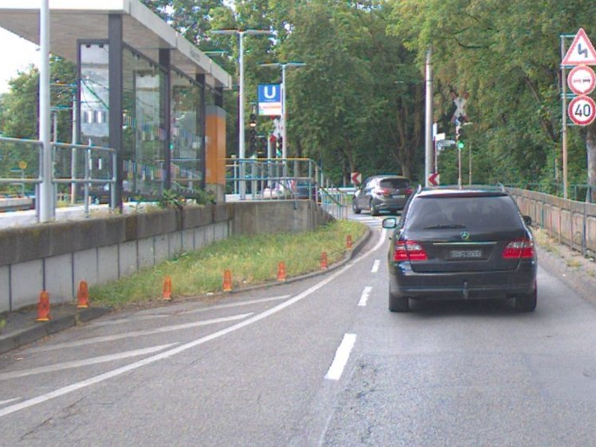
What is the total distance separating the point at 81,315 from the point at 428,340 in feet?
13.1

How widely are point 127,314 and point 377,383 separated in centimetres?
620

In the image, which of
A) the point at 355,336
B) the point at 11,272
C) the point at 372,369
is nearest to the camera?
the point at 372,369

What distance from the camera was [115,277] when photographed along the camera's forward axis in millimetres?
18444

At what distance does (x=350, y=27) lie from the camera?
71.8 m

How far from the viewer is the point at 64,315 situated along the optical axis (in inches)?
568

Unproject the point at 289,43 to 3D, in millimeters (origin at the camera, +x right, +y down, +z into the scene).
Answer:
(-416, -8933, 68551)

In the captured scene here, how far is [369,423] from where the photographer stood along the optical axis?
8562 mm

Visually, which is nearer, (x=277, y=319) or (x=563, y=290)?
(x=277, y=319)

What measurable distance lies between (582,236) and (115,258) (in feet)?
28.8

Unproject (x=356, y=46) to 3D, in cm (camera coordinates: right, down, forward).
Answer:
(317, -925, 7137)

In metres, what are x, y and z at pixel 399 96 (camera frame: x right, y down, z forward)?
(6.01, -7.20, 77.27)

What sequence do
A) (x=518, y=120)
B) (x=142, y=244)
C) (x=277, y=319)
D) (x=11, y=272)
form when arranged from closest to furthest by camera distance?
(x=11, y=272) < (x=277, y=319) < (x=142, y=244) < (x=518, y=120)

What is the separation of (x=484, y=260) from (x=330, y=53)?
5372 cm

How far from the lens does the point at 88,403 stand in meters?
9.45

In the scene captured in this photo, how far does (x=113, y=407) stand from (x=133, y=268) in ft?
33.4

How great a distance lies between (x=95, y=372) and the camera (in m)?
11.0

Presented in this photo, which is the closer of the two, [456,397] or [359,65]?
[456,397]

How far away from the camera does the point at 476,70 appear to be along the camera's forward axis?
4930cm

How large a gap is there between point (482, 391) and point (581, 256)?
13.5m

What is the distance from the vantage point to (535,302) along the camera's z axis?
15023mm

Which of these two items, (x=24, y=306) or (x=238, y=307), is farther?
(x=238, y=307)

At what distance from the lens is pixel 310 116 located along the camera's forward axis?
67530mm
